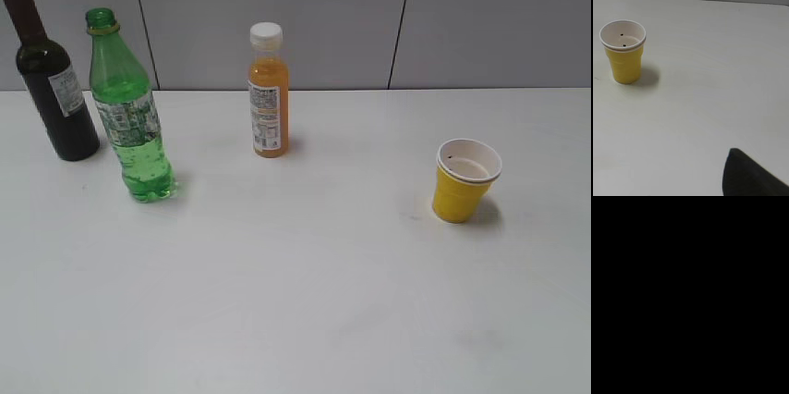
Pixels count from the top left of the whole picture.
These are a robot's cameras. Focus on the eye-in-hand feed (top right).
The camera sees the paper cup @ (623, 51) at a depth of 38.1 cm.
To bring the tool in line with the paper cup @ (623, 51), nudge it left.
